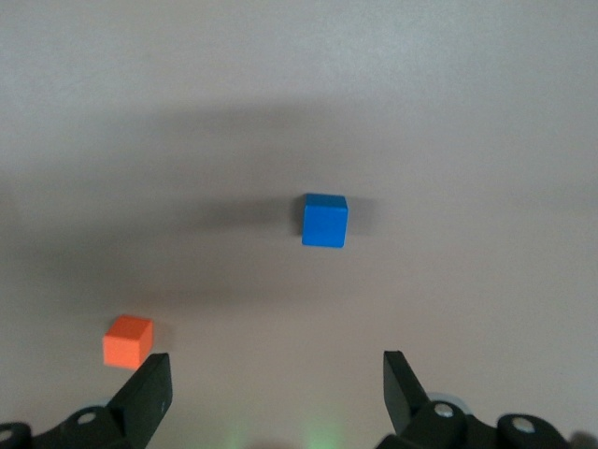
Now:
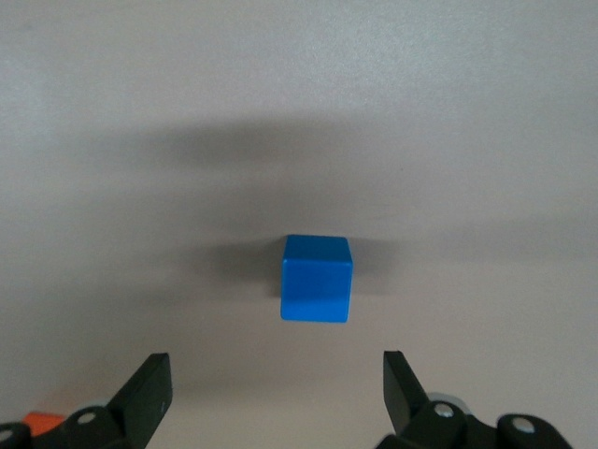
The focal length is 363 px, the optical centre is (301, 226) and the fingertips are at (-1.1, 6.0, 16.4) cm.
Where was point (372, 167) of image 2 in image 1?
[365, 143]
